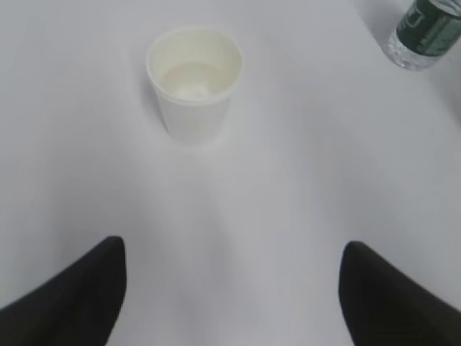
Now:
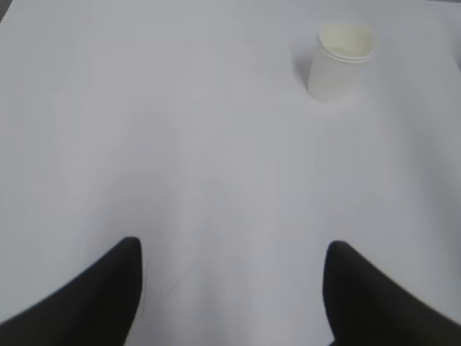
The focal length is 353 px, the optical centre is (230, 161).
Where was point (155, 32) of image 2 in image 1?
out of view
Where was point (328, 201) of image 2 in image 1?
[231, 331]
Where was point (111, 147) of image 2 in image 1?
out of view
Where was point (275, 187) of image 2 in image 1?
[147, 336]
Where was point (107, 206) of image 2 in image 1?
out of view
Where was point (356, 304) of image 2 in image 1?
on the gripper
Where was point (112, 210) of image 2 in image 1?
out of view
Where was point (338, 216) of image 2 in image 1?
out of view
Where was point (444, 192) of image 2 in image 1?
[385, 251]
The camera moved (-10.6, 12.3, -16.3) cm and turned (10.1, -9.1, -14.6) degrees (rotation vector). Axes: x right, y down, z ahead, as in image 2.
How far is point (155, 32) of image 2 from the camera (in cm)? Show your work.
In image 1: out of view, so can't triangulate
Depth by eye ≈ 53.2 cm
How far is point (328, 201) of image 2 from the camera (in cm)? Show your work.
In image 1: (231, 331)
Lens distortion: small
Without the rotation = (231, 331) rotated by (-10.1, 9.1, 14.6) degrees = (234, 417)
Disparity in y = 417 - 201 = 216 px
Pixels from centre = 417 - 161 = 256 px
Depth = (focal length × move down - pixels from centre × move ahead) / disparity = (353 × 12.3 - 256 × (-16.3)) / 216 = (4341.9 - (-4172.8)) / 216 = 8514.7 / 216 = 39.4 cm
